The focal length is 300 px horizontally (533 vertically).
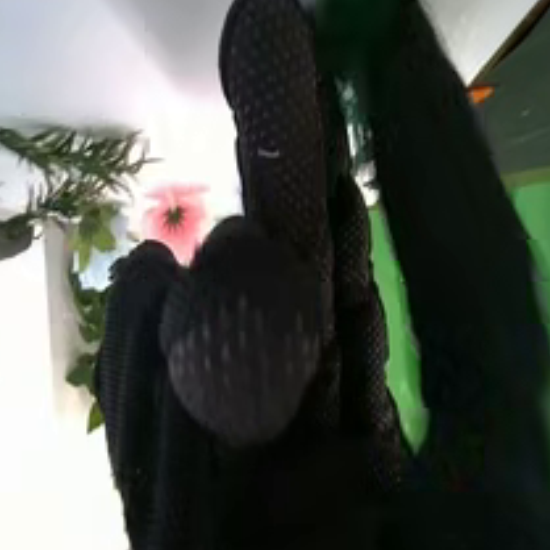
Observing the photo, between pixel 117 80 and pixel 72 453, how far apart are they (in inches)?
127.32

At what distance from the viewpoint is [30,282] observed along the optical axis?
2.518 m

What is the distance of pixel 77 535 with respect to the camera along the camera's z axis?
2683 millimetres

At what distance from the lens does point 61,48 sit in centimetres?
10.0

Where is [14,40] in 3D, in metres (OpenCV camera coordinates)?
(-0.083, -0.042, 0.095)

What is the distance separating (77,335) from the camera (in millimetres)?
2729

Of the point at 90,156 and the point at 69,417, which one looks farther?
the point at 69,417

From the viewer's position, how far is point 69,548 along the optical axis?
103.83 inches

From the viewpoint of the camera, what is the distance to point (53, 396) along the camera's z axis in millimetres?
2551

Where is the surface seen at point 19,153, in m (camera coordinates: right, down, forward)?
(-0.113, -0.030, 0.131)

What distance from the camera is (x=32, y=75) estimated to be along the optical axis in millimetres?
108

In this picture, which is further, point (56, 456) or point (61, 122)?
point (56, 456)

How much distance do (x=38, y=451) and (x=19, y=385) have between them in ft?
1.152

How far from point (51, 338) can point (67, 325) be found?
0.452 ft

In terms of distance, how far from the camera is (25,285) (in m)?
2.512

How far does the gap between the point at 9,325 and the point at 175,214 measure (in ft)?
10.252

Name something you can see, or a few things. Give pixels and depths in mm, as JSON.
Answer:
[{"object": "pink flower", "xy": [177, 217], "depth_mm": 246}]
